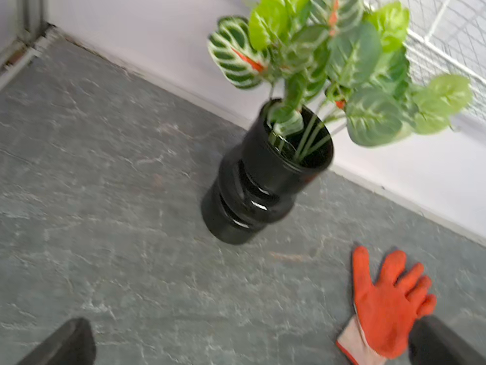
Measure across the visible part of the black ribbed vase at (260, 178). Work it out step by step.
Actual size ≈ 9.6 cm
Edges: (228, 153), (293, 204)
Size in pixels = √((293 − 228)² + (204 − 153)²) = 83 px
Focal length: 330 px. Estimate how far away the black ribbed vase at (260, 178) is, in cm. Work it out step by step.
Depth = focal length × actual size ÷ size in pixels = 330 × 9.6 ÷ 83 = 38.2 cm
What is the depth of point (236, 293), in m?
0.411
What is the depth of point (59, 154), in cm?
41.0
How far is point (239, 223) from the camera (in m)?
0.405
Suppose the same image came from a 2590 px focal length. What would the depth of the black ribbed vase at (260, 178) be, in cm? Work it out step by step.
Depth = focal length × actual size ÷ size in pixels = 2590 × 9.6 ÷ 83 = 299.6 cm
